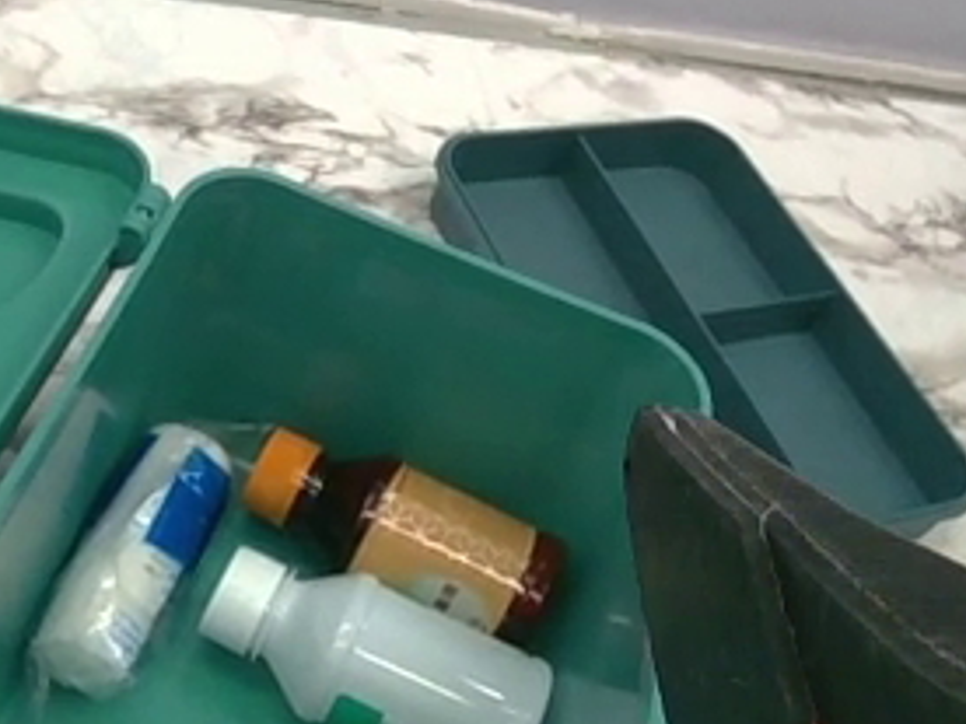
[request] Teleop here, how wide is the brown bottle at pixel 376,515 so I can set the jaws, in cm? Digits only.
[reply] 3.5
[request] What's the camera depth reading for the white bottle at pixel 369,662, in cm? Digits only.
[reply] 38.3
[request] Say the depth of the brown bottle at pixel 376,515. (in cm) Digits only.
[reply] 41.8
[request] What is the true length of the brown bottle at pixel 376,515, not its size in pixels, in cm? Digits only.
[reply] 9.9
